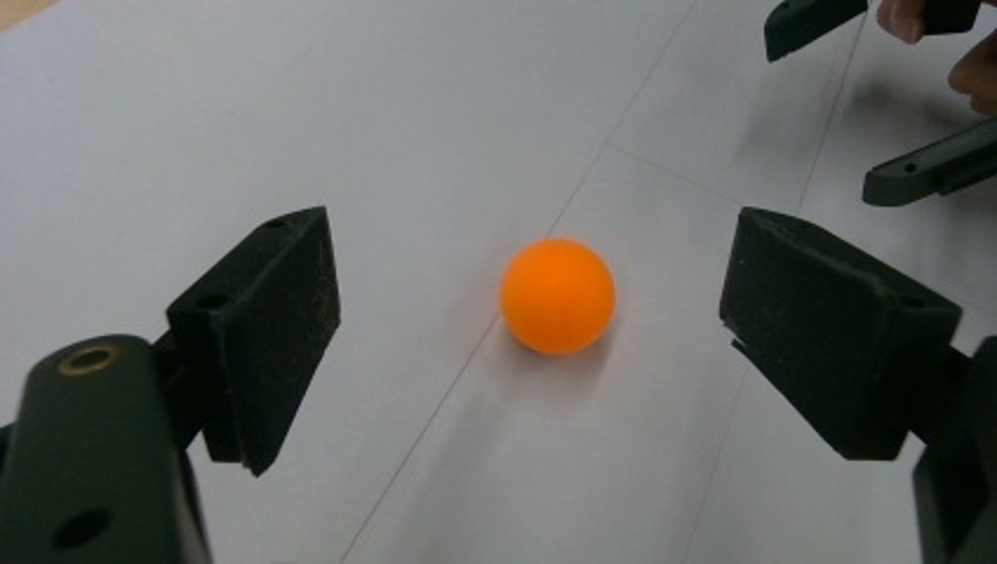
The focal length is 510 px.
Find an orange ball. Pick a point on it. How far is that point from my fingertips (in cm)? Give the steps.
Where the fingertips would meet: pixel (520, 260), depth ≈ 10.8 cm
Orange ball: pixel (558, 294), depth ≈ 16.1 cm
Forward = object depth − fingertip depth = 16.1 − 10.8 = 5.3 cm
Right of the fingertips ≈ 1.4 cm
Down from the fingertips ≈ 0.9 cm
Distance = √(forward² + right² + down²) = √(5.3² + 1.4² + 0.9²) = 5.6 cm
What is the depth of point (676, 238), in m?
0.220
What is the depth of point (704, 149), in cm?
24.7
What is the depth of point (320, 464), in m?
0.167
